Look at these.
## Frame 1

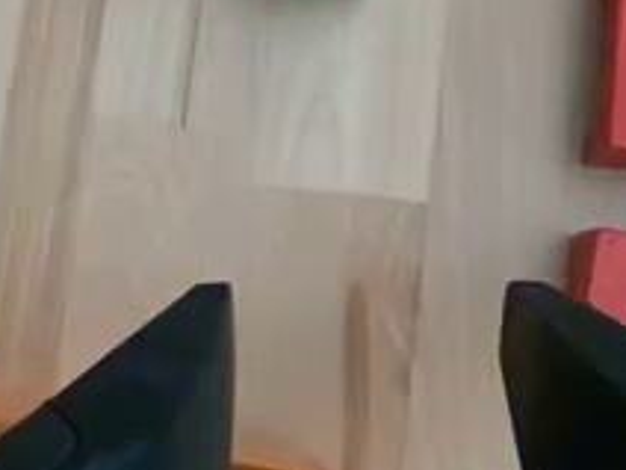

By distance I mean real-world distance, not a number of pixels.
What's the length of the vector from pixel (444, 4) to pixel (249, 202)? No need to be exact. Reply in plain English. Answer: 7 centimetres
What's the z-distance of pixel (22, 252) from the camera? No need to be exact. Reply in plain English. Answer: Close to 26 centimetres.
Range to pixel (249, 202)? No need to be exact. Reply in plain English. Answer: About 25 centimetres from the camera.
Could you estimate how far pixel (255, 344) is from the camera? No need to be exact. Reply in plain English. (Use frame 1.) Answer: About 25 centimetres.
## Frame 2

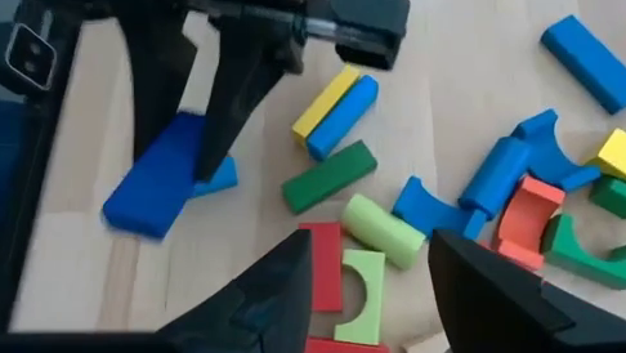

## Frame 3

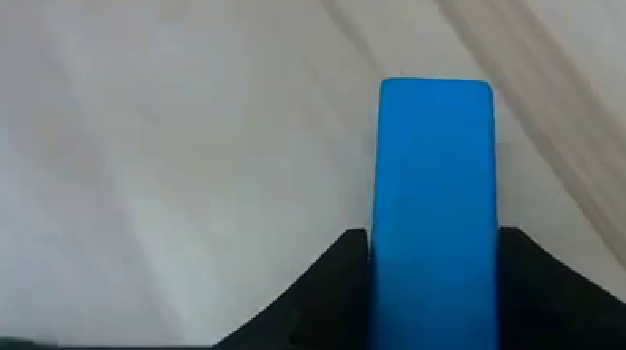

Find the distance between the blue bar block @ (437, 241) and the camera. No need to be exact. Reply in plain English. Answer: It's roughly 9 centimetres from the lens.
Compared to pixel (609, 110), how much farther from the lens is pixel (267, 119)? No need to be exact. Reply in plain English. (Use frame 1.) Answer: Around 3 centimetres, I think.
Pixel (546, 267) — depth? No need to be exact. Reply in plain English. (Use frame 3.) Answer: The depth is 8 centimetres.
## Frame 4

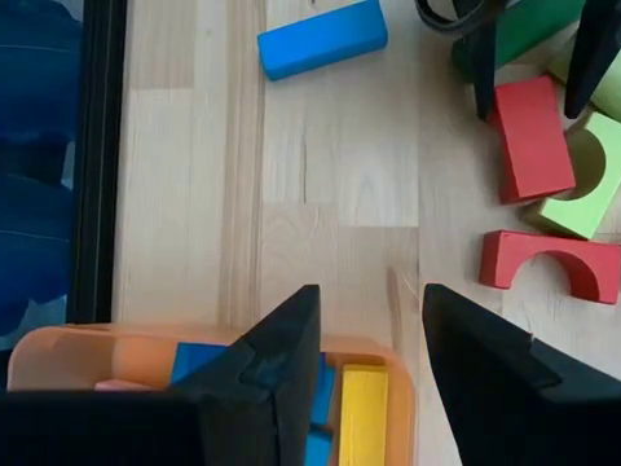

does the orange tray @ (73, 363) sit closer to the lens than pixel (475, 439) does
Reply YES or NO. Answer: NO
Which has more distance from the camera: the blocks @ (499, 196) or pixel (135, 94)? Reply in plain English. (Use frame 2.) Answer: Probably the blocks @ (499, 196).
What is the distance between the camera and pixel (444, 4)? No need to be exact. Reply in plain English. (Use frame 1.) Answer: Maybe 25 centimetres.
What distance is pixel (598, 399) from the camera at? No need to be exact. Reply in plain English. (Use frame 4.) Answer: The camera is 5 centimetres from pixel (598, 399).
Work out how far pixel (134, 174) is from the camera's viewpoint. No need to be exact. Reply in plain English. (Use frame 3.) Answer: Somewhere near 12 centimetres.
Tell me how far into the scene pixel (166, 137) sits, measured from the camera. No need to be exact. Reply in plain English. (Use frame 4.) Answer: That's 27 centimetres.
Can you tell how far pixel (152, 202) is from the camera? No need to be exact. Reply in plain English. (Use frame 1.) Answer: It's roughly 26 centimetres from the lens.
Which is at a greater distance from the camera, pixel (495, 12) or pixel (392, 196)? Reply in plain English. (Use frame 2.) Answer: Pixel (495, 12) is more distant.
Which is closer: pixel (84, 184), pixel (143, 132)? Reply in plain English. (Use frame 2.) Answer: Pixel (143, 132), by the look of it.
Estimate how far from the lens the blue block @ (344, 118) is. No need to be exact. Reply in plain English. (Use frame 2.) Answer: 33 centimetres, roughly.
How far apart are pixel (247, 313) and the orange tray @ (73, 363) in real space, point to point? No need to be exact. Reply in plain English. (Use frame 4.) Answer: 9 centimetres or so.
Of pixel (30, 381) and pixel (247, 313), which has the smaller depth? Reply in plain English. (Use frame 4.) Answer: The nearer one is pixel (30, 381).
